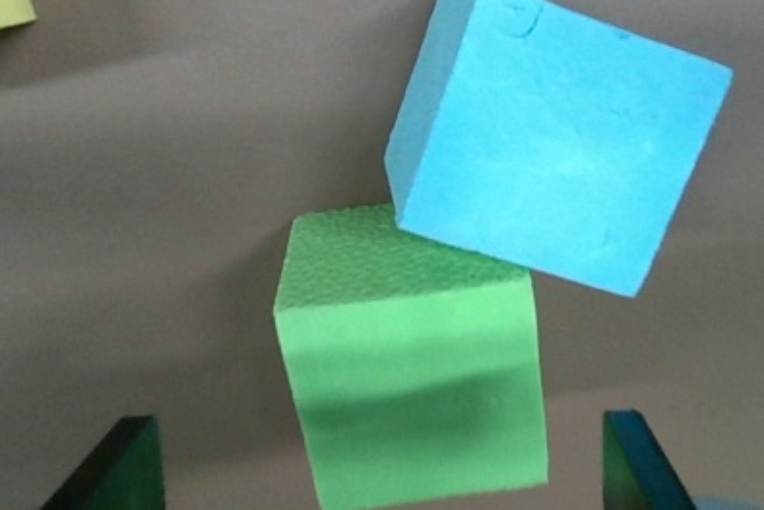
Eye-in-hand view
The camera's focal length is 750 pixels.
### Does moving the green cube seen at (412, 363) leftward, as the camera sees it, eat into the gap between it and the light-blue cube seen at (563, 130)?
no

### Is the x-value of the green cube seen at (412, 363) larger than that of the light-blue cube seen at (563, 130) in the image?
no

